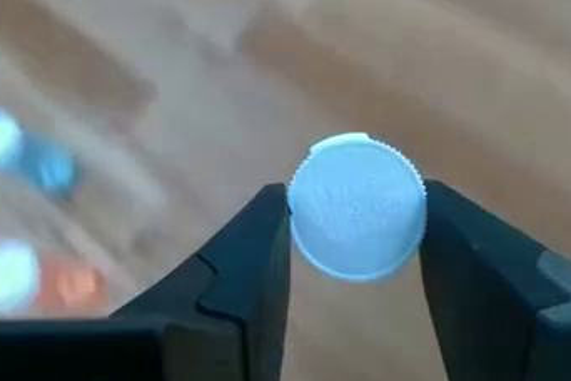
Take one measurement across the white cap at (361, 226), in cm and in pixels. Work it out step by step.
Actual span: about 2.6 cm
Edge pixels: (347, 132), (369, 280)
Span in the image = sqrt((369 - 347)^2 + (280 - 132)^2) = 150 px
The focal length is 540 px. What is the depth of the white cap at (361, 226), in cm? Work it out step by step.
Depth = focal length * actual span / span in the image = 540 * 2.6 / 150 = 9.4 cm
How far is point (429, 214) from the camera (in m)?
0.09
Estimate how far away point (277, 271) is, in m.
0.08
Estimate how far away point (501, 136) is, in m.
0.28
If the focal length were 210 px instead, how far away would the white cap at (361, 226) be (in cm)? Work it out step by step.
Depth = focal length * actual span / span in the image = 210 * 2.6 / 150 = 3.6 cm
